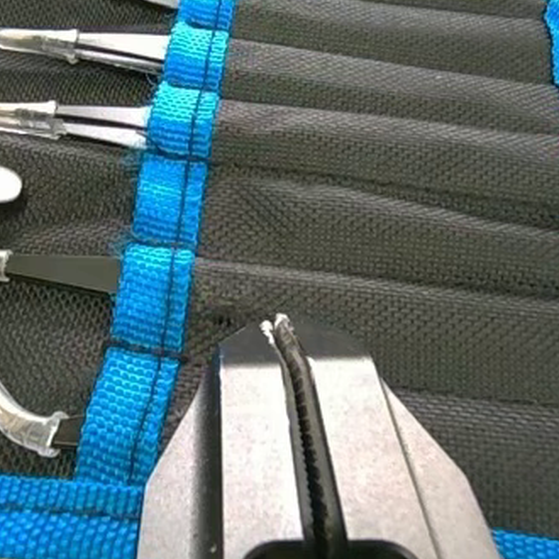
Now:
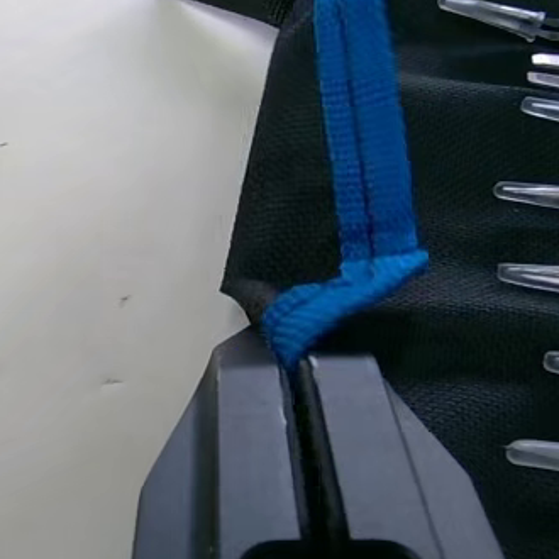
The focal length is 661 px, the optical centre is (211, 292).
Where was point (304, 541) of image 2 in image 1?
on the gripper
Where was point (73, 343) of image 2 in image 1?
out of view
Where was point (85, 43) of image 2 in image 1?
out of view
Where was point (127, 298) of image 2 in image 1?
out of view
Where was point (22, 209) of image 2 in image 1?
out of view
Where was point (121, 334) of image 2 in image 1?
out of view
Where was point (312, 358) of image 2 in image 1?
on the gripper
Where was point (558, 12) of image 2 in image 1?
out of view
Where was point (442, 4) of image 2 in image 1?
out of view
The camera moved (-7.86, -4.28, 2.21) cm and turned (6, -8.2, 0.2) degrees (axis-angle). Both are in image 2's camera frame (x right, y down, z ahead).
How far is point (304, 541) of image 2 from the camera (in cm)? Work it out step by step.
In image 1: it moves with the camera, so can't triangulate
Depth ~ 5.8 cm
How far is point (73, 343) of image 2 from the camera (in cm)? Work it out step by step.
In image 1: out of view, so can't triangulate
Depth ~ 12.7 cm
